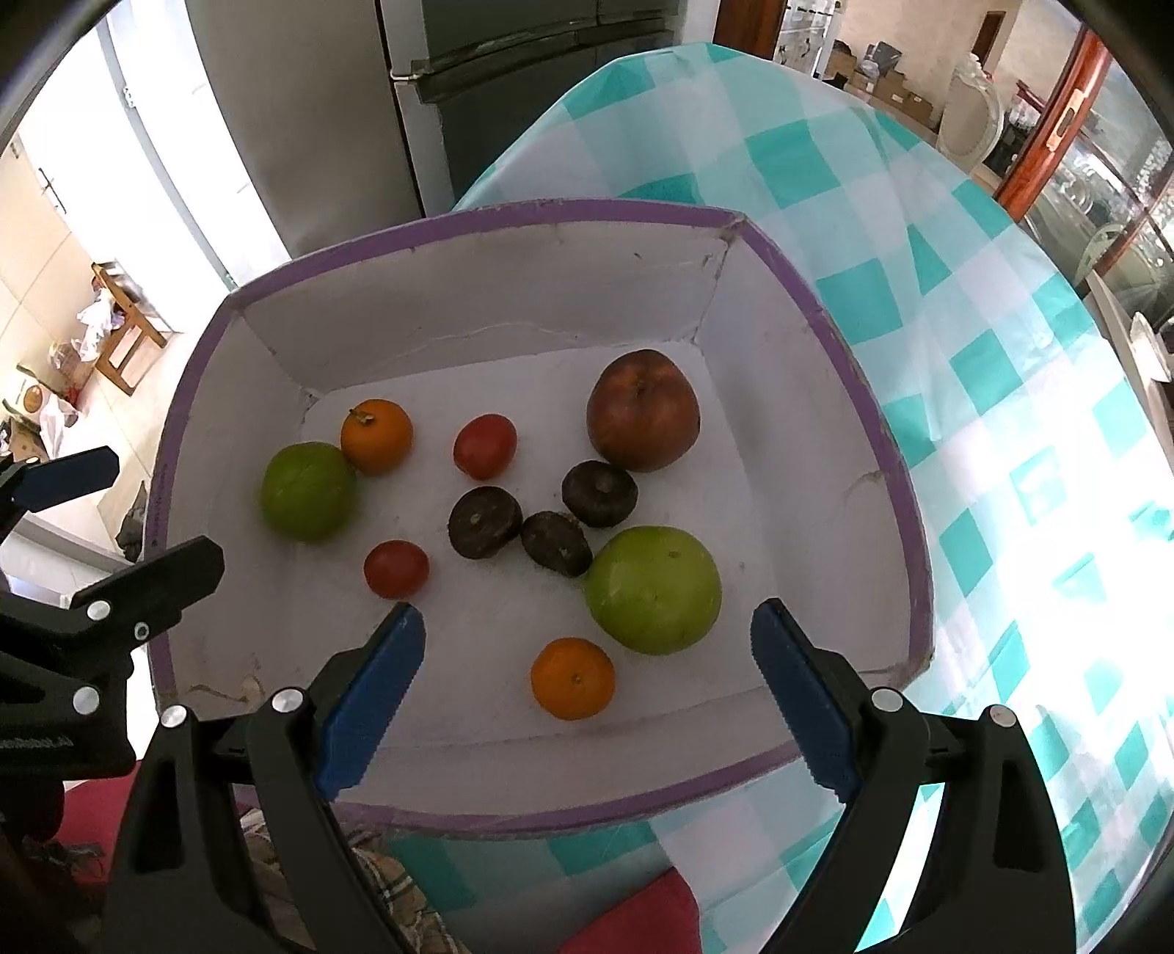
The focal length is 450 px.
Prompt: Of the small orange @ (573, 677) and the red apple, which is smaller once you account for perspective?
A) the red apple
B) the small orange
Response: B)

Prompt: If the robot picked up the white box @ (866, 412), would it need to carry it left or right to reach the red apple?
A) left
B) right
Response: A)

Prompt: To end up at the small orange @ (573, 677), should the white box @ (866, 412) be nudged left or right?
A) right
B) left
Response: B)

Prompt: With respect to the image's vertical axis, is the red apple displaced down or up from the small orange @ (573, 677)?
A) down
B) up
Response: B)

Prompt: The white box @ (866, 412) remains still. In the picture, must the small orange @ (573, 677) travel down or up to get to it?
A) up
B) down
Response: A)

